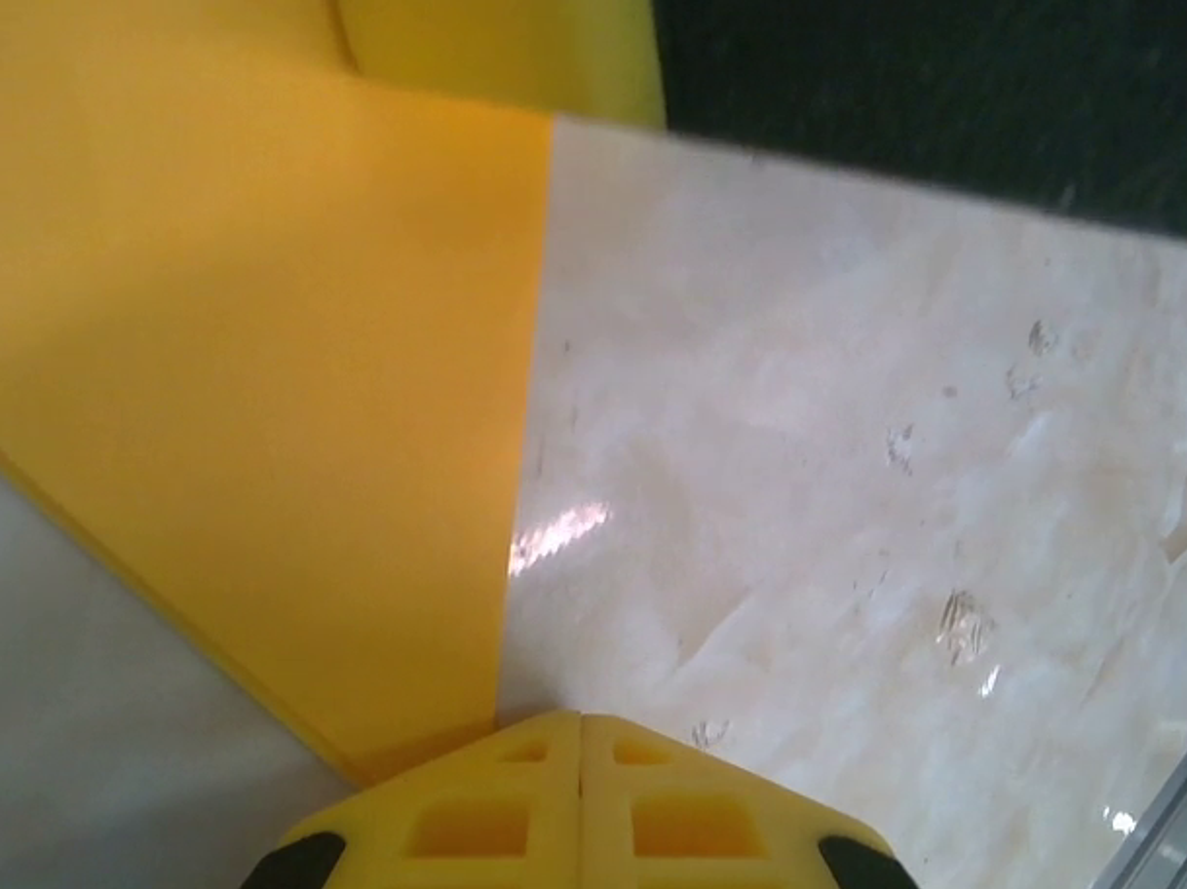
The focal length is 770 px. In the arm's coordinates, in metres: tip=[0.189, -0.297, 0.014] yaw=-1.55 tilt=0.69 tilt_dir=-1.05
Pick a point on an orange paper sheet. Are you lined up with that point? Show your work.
Orange paper sheet: pixel (252, 264)
Spot straight below the gripper: (570, 745)
Offset right in the image ~ -0.035 m
Offset up in the image ~ 0.056 m
Image right, in the arm's axes = (cos(yaw), sin(yaw)) = (cos(-1.55), sin(-1.55)) = (0.021, -1.000)
Image up, in the arm's axes = (-sin(yaw), cos(yaw)) = (1.000, 0.021)
Move = offset right * image right + offset up * image up = -0.035 * (0.021, -1.000) + 0.056 * (1.000, 0.021) = (0.055, 0.036) m
Goal = tip + move = (0.189, -0.297) + (0.055, 0.036) = (0.244, -0.261) m
Distance to move = sqrt(0.055**2 + 0.036**2) = 0.066 m
Lined up (within 0.02 m)? 0.066 >= 0.02, so no
